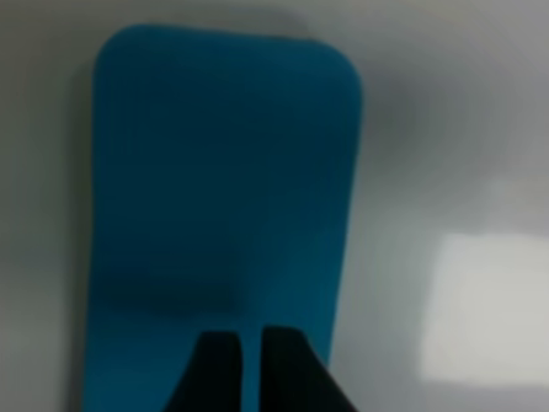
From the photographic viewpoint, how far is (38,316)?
0.542 ft

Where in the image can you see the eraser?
[216, 191]

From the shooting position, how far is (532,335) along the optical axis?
0.175m

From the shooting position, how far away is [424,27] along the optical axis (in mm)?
159

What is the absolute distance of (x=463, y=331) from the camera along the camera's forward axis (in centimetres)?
17.4

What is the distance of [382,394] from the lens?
17.7 centimetres

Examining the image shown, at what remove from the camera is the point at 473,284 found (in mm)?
172
